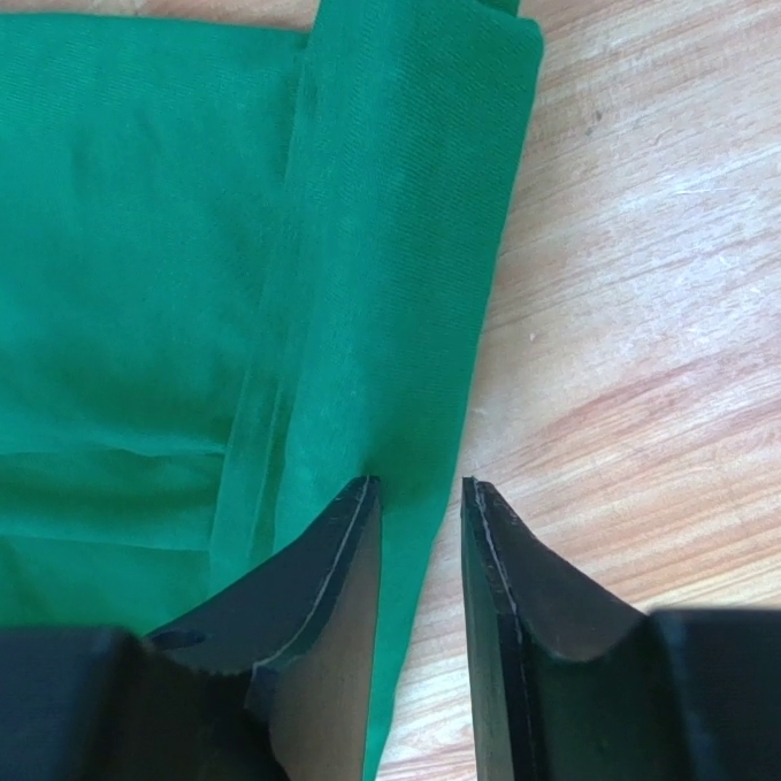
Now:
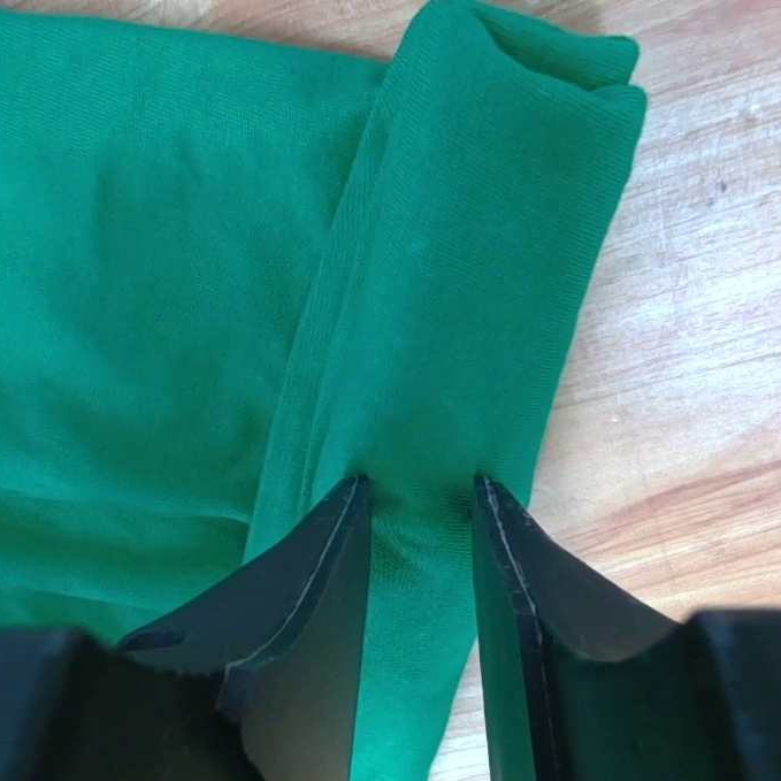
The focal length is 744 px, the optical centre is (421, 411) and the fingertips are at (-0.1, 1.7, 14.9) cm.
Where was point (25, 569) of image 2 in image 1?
[30, 520]
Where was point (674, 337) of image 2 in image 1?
[574, 257]
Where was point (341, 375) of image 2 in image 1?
[306, 336]
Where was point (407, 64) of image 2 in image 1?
[343, 15]
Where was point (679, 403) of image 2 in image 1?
[587, 318]
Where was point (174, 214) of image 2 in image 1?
[140, 180]
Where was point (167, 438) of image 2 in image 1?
[149, 385]
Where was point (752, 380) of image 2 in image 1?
[649, 291]
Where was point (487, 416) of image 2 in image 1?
[432, 368]
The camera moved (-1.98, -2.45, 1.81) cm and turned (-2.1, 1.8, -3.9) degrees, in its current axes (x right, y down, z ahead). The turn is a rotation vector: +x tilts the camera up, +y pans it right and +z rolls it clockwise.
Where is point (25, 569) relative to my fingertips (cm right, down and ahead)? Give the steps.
Same point in image 1: (30, 520)
Lens distortion: small
Without the rotation = (30, 520) rotated by (2.1, -1.8, 3.9) degrees = (-4, 466)
Shift in y = 466 − 569 = -103 px
Pixels from centre = 466 − 411 = 55 px
Depth = (focal length × move down − pixels from centre × move ahead) ÷ shift = (744 × (-2.45) − 55 × 1.81) ÷ (-103) = (-1822.8 − 99.55) ÷ (-103) = -1922.35 ÷ (-103) = 18.7 cm
Right of the camera = (x − centre x) × depth ÷ focal length = (25 − 421) × 18.7 ÷ 744 = -10.0 cm
Down from the camera = (y − centre y) × depth ÷ focal length = (569 − 411) × 18.7 ÷ 744 = 4.0 cm
Offset = (right, down, depth) − fingertips = (-10.0, 4.0, 18.7) − (-0.1, 1.7, 14.9) = (-9.9, 2.3, 3.8) cm
If I closed now, would that point be between the fingertips? no
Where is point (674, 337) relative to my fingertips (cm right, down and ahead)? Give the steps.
Same point in image 1: (574, 257)
Lens distortion: small
Without the rotation = (574, 257) rotated by (2.1, -1.8, 3.9) degrees = (562, 239)
Shift in x = 562 − 674 = -112 px
Pixels from centre = 562 − 421 = 141 px
Depth = (focal length × move right − pixels from centre × move ahead) ÷ shift = (744 × (-1.98) − 141 × 1.81) ÷ (-112) = (-1473.12 − 255.21) ÷ (-112) = -1728.33 ÷ (-112) = 15.4 cm
Right of the camera = (x − centre x) × depth ÷ focal length = (674 − 421) × 15.4 ÷ 744 = 5.2 cm
Down from the camera = (y − centre y) × depth ÷ focal length = (337 − 411) × 15.4 ÷ 744 = -1.5 cm
Offset = (right, down, depth) − fingertips = (5.2, -1.5, 15.4) − (-0.1, 1.7, 14.9) = (5.3, -3.2, 0.5) cm
If I closed now, would that point be between the fingertips? no
